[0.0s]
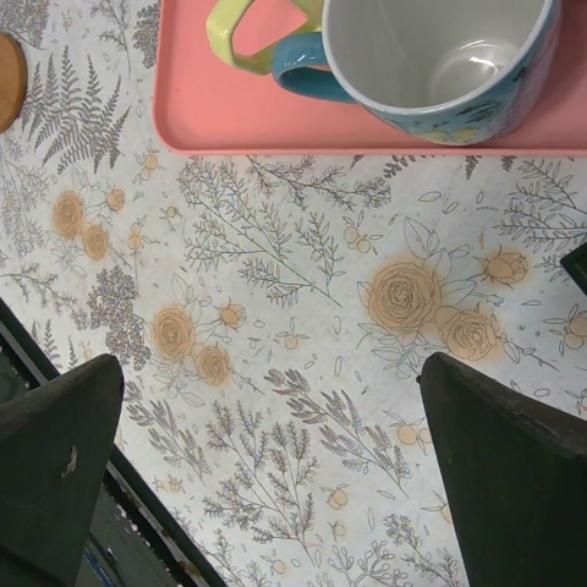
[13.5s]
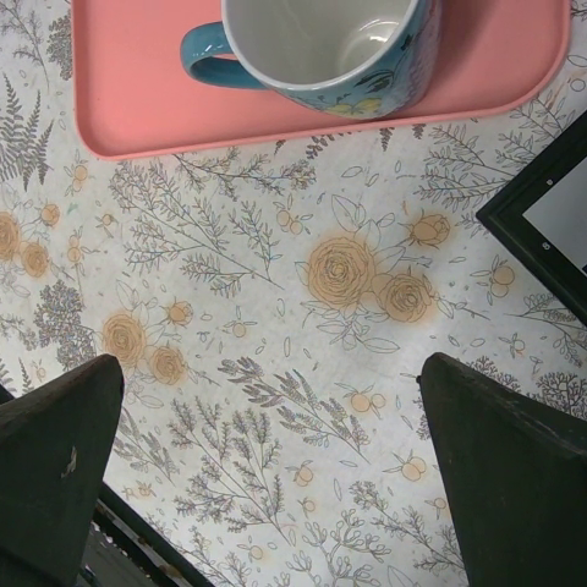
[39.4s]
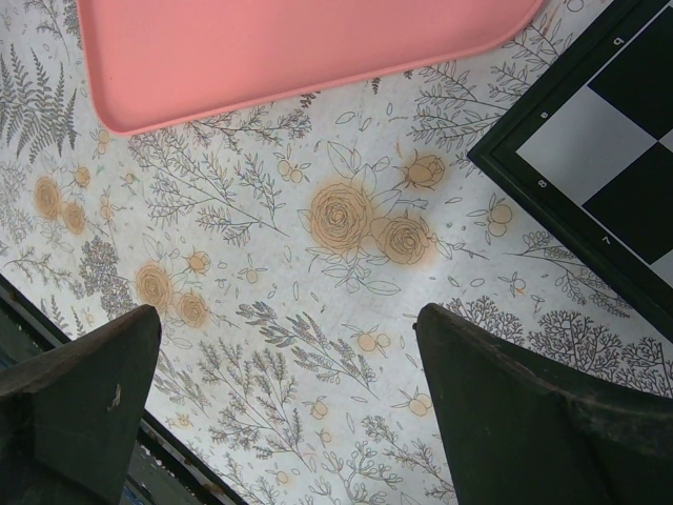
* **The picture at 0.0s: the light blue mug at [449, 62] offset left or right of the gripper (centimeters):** 9 right
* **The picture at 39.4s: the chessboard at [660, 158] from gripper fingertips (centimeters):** 16
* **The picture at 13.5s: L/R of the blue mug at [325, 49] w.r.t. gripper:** right
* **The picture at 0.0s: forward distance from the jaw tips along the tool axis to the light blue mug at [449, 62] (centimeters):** 19
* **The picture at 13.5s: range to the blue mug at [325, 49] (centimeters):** 28
